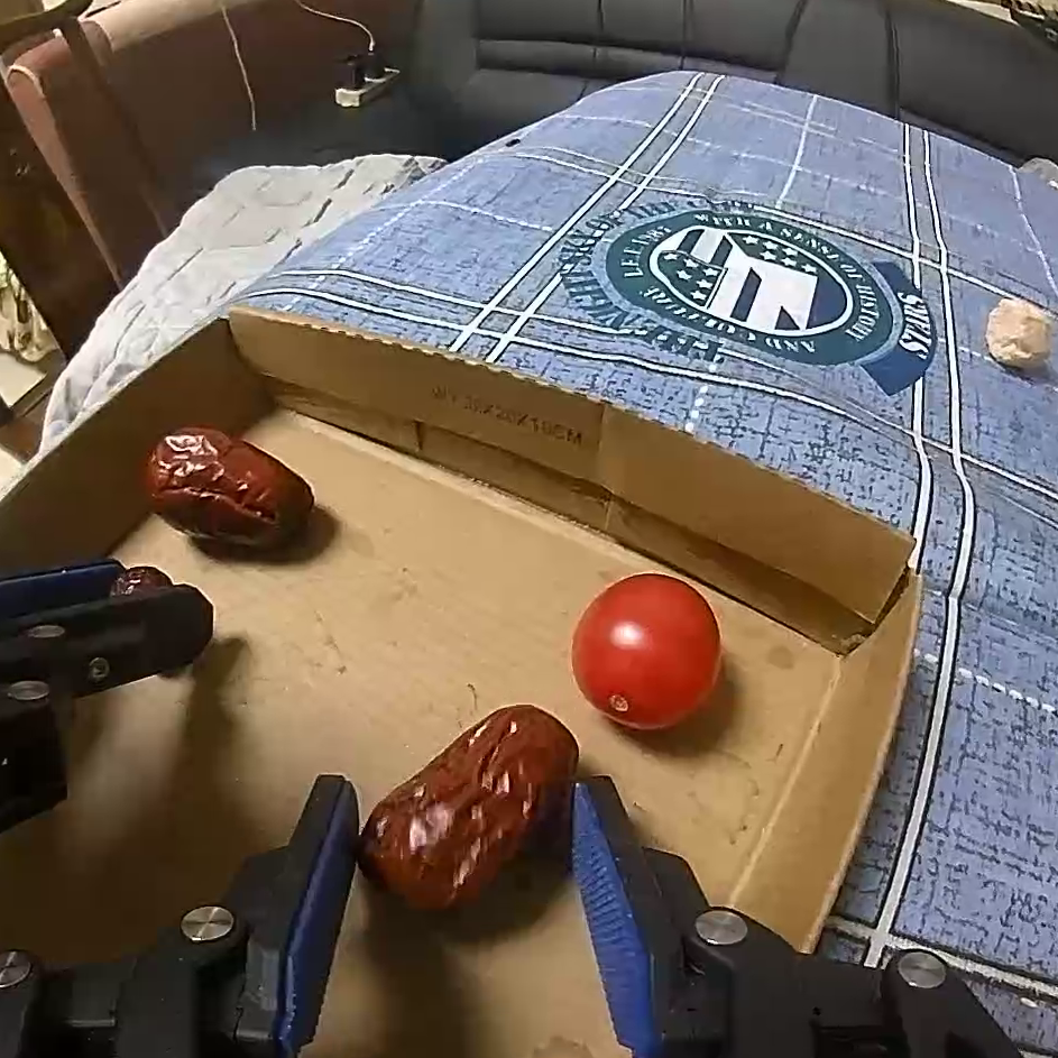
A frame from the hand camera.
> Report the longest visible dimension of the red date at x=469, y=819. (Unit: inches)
1.6 in.
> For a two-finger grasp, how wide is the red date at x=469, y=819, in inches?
0.9 in.
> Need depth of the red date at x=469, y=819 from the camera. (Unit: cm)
10.6 cm.
